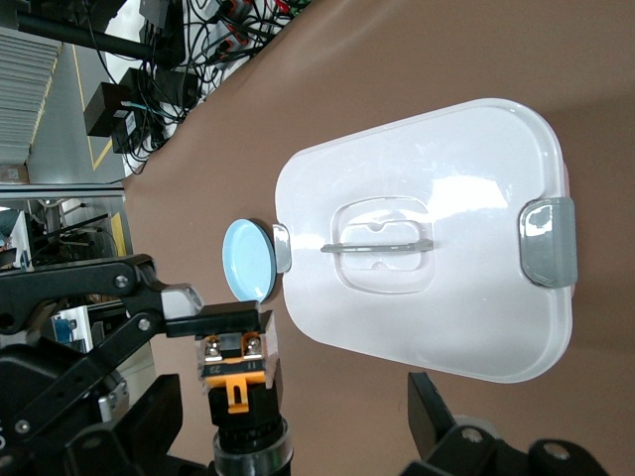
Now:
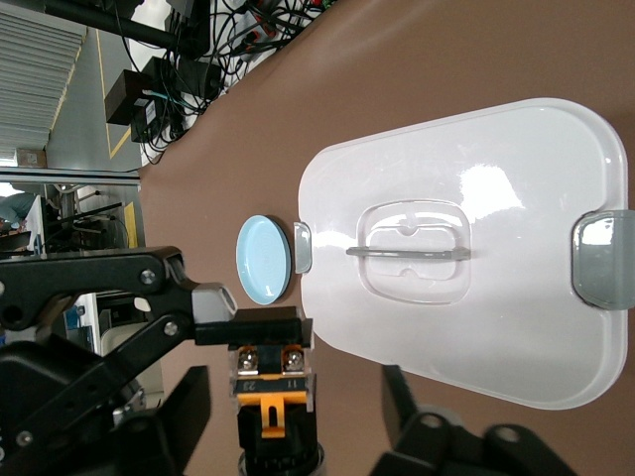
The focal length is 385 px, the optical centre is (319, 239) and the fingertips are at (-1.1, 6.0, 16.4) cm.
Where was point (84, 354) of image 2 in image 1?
[71, 352]
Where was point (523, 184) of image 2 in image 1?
[474, 178]
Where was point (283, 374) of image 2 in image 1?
[244, 357]
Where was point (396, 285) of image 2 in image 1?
[369, 278]
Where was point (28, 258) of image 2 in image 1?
[15, 272]
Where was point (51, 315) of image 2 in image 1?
[39, 320]
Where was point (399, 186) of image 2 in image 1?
[366, 185]
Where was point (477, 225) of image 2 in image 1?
[437, 218]
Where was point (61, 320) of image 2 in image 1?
[49, 325]
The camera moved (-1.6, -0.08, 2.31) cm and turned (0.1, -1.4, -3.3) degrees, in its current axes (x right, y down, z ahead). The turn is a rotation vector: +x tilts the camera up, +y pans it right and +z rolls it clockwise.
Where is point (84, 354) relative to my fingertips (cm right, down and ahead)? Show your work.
In image 1: (71, 352)
Lens distortion: small
With the camera's turn undone = (71, 352) rotated by (-0.1, 1.4, 3.3) degrees = (78, 337)
Disparity in y = 337 - 354 = -17 px
Pixels from centre = 337 - 239 = 98 px
Depth = (focal length * move down - pixels from centre * move ahead) / disparity = (385 * (-0.08) - 98 * 2.31) / (-17) = (-30.8 - 226.38) / (-17) = -257.18 / (-17) = 15.1 cm
Right of the camera = (x - centre x) * depth / focal length = (84 - 319) * 15.1 / 385 = -9.2 cm
Down from the camera = (y - centre y) * depth / focal length = (354 - 239) * 15.1 / 385 = 4.5 cm
Offset = (right, down, depth) - fingertips = (-9.2, 4.5, 15.1) - (-1.1, 6.0, 16.4) = (-8.1, -1.5, -1.3) cm
Between the fingers? no
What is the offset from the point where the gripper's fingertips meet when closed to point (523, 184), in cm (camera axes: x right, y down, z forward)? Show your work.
In image 1: (474, 178)
Lens distortion: small
With the camera's turn undone = (474, 178) rotated by (-0.1, 1.4, 3.3) degrees = (488, 187)
Disparity in x = 488 - 523 = -35 px
Pixels from centre = 488 - 319 = 169 px
Depth = (focal length * move right - pixels from centre * move ahead) / disparity = (385 * (-1.6) - 169 * 2.31) / (-35) = (-616 - 390.39) / (-35) = -1006.39 / (-35) = 28.8 cm
Right of the camera = (x - centre x) * depth / focal length = (523 - 319) * 28.8 / 385 = 15.3 cm
Down from the camera = (y - centre y) * depth / focal length = (184 - 239) * 28.8 / 385 = -4.1 cm
Offset = (right, down, depth) - fingertips = (15.3, -4.1, 28.8) - (-1.1, 6.0, 16.4) = (16.4, -10.1, 12.4) cm
Between the fingers? no
